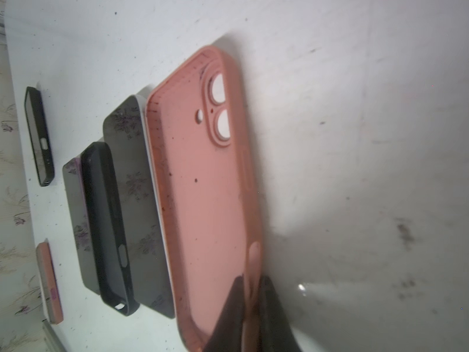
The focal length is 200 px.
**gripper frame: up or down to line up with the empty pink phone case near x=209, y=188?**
The gripper should go up.

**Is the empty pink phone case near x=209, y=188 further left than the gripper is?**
yes

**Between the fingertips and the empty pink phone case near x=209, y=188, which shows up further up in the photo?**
The empty pink phone case near x=209, y=188 is further up in the photo.

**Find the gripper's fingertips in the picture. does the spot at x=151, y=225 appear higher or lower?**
The spot at x=151, y=225 is higher in the picture.

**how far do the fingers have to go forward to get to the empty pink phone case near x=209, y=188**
3.3 cm or so.

